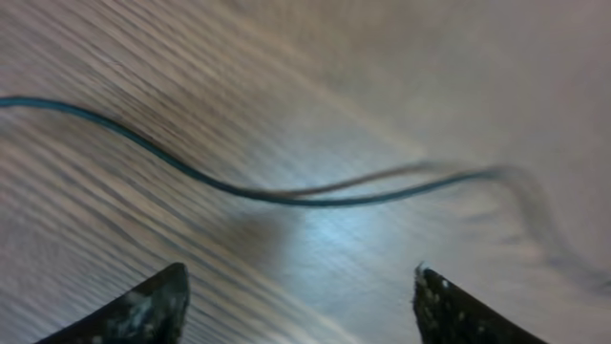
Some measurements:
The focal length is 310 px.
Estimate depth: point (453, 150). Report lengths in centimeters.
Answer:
approx. 21.9cm
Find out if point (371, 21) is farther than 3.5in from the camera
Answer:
yes
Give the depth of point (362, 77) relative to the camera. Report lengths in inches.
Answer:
approx. 8.1in
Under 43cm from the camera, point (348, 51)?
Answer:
yes
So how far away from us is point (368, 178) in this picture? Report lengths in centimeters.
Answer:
approx. 20.1cm
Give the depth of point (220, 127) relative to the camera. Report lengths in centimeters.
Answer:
approx. 18.0cm
